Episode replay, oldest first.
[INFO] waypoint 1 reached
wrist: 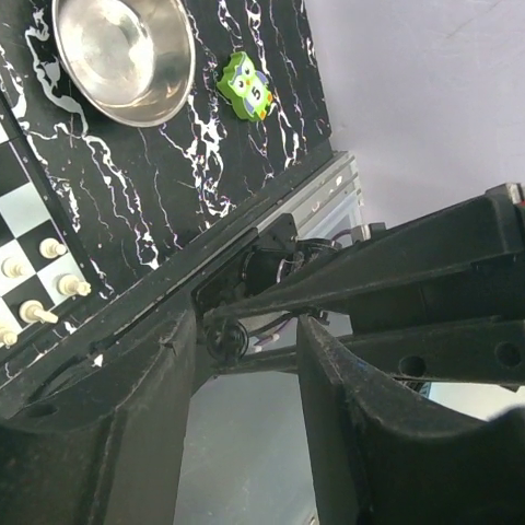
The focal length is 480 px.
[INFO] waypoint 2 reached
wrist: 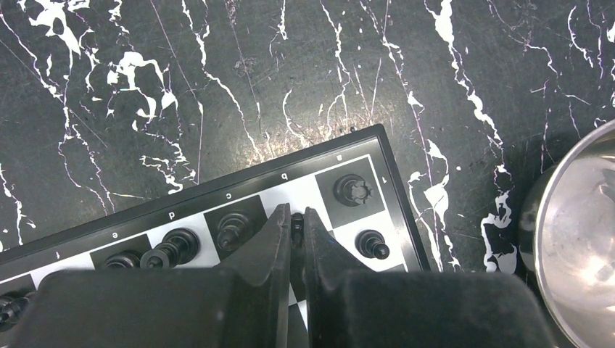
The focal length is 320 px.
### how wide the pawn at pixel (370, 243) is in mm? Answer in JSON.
{"answer_mm": 16}

